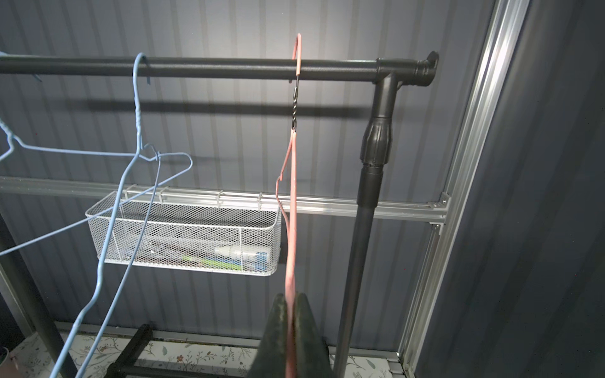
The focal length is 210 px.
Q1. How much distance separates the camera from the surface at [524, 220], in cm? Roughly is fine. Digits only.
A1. 33

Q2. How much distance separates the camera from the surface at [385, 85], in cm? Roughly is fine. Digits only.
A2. 24

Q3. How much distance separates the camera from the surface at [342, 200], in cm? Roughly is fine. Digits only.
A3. 51

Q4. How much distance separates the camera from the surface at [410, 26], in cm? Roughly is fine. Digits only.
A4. 40

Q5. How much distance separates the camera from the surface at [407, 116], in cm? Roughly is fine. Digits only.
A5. 45

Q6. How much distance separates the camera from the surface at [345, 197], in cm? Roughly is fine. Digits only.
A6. 52

